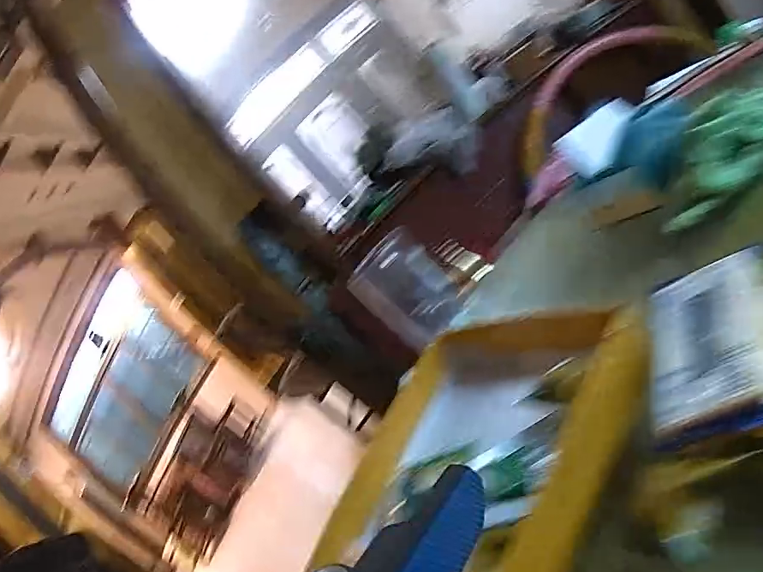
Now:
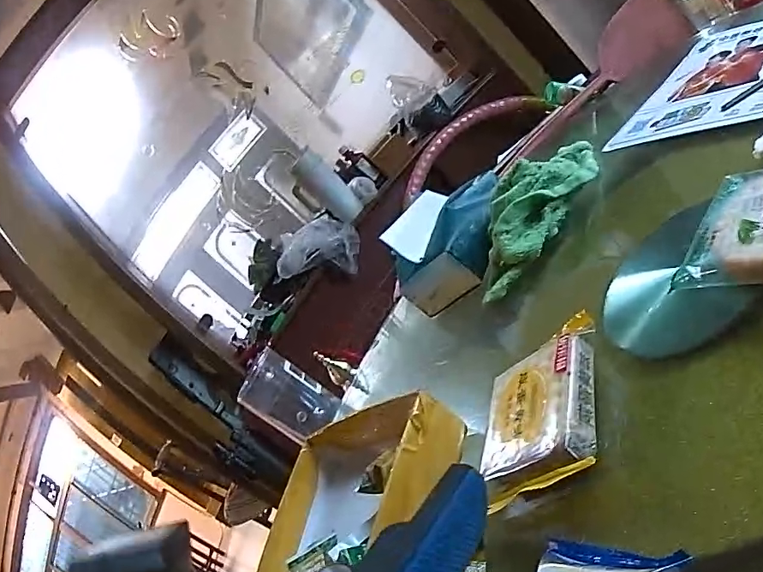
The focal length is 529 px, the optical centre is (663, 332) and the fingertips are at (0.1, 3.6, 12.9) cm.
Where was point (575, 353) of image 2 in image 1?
out of view
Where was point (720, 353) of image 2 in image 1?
out of view
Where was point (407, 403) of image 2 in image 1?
[600, 316]
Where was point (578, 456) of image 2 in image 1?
out of view
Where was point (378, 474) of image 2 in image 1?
[556, 383]
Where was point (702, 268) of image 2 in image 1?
out of view
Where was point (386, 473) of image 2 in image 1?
[572, 382]
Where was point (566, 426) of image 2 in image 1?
out of view
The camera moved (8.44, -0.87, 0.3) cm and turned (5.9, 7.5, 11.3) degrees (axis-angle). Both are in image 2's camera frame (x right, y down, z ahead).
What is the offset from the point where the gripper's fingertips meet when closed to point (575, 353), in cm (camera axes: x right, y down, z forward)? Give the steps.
In image 1: out of view, so can't triangulate
Depth ≈ 27.1 cm
Right of the camera = (x - centre x) × depth / focal length = (575 - 663) × 27.1 / 529 = -4.5 cm
Down from the camera = (y - centre y) × depth / focal length = (353 - 332) × 27.1 / 529 = 1.1 cm
Offset = (right, down, depth) - fingertips = (-4.5, 1.1, 27.1) - (0.1, 3.6, 12.9) = (-4.6, -2.5, 14.2) cm
Between the fingers? no
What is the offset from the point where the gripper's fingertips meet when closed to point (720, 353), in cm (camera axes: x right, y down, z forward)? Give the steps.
In image 1: out of view, so can't triangulate
Depth ≈ 24.9 cm
Right of the camera = (x - centre x) × depth / focal length = (720 - 663) × 24.9 / 529 = 2.7 cm
Down from the camera = (y - centre y) × depth / focal length = (353 - 332) × 24.9 / 529 = 1.0 cm
Offset = (right, down, depth) - fingertips = (2.7, 1.0, 24.9) - (0.1, 3.6, 12.9) = (2.6, -2.6, 12.0) cm
Between the fingers? no
